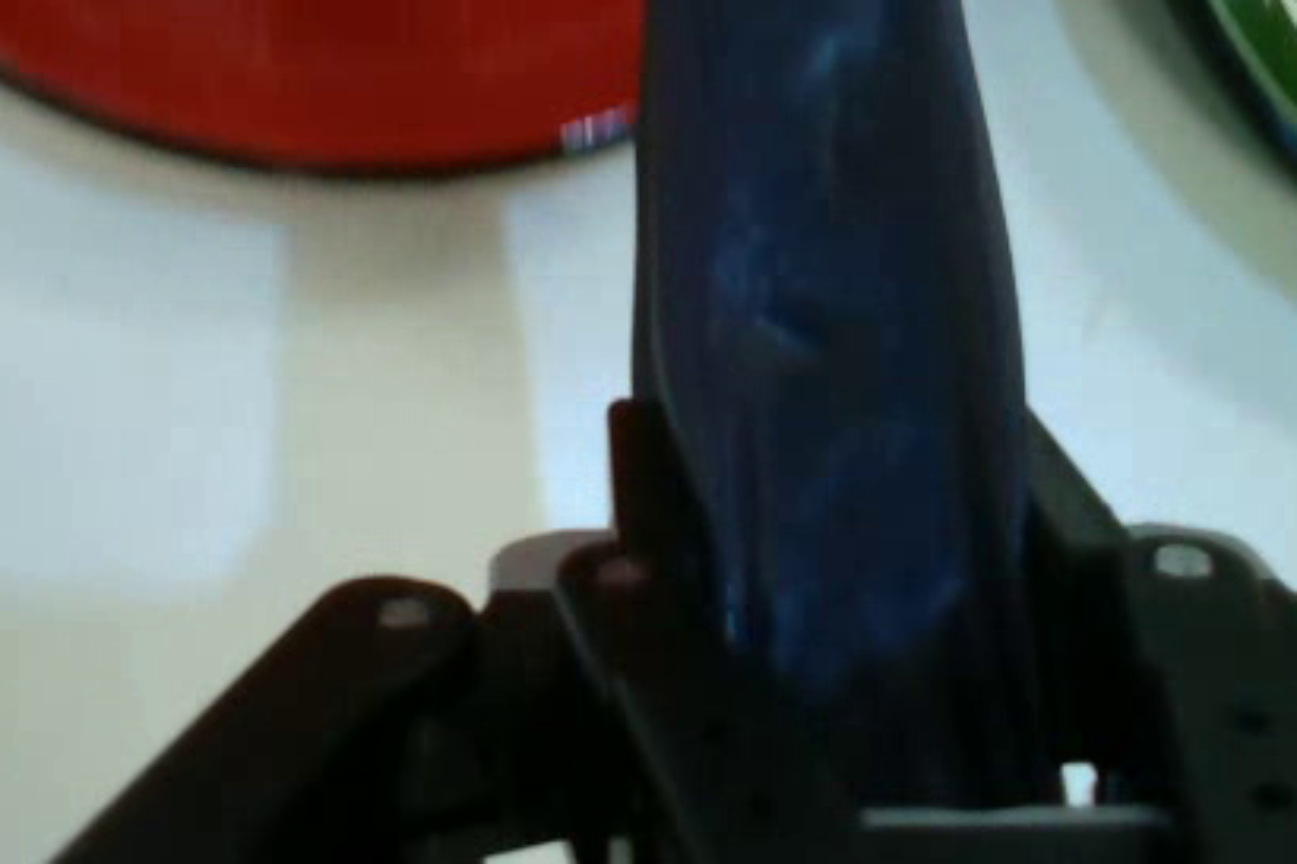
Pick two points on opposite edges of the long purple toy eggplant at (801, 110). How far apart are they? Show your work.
Real size ≈ 2.8 cm
Opposite edges: (644, 123), (975, 97)
Size in pixels = √((975 - 644)² + (123 - 97)²) = 332 px
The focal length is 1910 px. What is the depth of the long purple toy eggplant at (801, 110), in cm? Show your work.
Distance = focal length × real size / size in pixels = 1910 × 2.8 / 332 = 16.1 cm
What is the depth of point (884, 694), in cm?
14.5
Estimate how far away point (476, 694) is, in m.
0.134
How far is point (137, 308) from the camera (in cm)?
34.1
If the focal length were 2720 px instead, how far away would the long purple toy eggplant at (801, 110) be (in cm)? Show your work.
Distance = focal length × real size / size in pixels = 2720 × 2.8 / 332 = 22.9 cm
